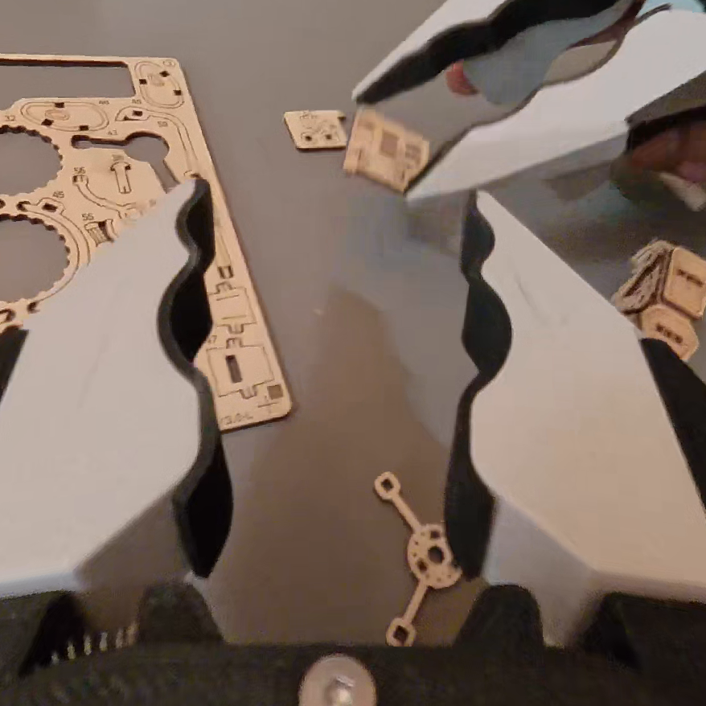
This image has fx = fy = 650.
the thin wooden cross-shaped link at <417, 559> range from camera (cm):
18
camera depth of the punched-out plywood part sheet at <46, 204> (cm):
21
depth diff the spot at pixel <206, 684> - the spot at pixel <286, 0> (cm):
-25
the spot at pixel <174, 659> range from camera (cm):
6
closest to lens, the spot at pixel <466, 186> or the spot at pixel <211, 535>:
spot at pixel <211, 535>
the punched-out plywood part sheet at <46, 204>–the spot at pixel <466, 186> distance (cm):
13
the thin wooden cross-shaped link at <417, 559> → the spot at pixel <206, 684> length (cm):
13
